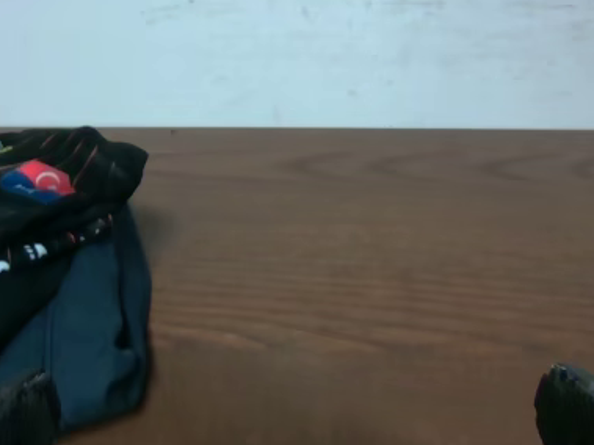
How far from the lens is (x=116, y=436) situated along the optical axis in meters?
0.271

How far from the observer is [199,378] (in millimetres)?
301

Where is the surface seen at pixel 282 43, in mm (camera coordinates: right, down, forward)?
(-15, -194, 547)

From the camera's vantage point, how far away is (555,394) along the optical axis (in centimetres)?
9.0

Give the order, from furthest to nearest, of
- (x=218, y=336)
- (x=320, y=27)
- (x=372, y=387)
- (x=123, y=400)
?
1. (x=320, y=27)
2. (x=218, y=336)
3. (x=372, y=387)
4. (x=123, y=400)

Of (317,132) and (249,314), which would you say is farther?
(317,132)

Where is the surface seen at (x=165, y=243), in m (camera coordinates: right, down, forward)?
(-0.107, 0.017, 0.416)

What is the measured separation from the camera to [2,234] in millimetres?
265

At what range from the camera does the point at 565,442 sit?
87mm

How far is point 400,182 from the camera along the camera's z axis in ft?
1.614

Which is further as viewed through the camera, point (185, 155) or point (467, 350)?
point (185, 155)

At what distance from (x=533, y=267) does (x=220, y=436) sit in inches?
10.14

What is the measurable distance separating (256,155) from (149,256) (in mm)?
190

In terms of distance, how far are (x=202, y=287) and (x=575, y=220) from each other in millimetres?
317

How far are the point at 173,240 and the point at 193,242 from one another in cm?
1.7

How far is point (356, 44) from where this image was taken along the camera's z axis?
0.543m

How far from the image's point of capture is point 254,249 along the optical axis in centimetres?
40.6

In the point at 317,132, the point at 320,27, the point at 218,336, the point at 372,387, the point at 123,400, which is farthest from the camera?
the point at 317,132

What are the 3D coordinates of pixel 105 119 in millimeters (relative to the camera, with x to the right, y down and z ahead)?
(-231, -124, 613)

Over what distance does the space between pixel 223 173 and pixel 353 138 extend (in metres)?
0.159

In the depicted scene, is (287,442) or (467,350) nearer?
(287,442)

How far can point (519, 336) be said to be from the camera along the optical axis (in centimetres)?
32.4

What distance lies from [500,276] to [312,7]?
13.08 inches
